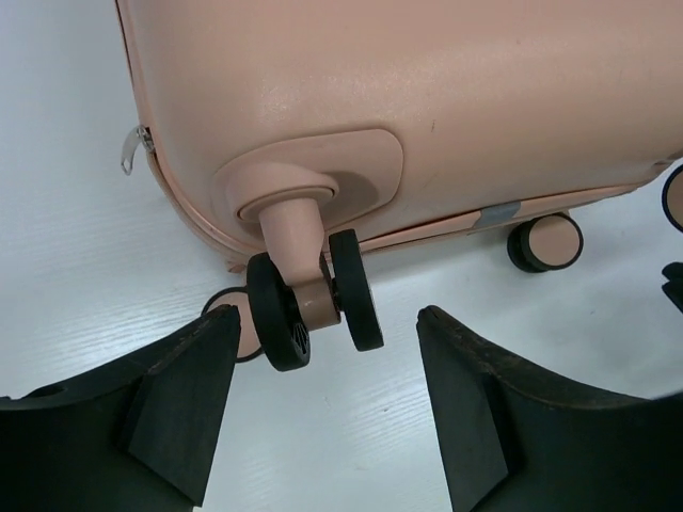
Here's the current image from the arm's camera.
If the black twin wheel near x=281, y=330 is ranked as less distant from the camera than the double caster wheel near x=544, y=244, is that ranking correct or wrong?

Correct

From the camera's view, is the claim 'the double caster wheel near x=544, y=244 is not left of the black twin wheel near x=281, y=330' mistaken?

No

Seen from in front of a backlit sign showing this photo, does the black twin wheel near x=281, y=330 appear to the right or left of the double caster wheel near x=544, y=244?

Left

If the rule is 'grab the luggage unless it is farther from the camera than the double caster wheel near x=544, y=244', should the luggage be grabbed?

Yes

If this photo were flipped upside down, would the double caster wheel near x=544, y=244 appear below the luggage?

No

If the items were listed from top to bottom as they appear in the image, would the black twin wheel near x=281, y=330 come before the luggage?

No

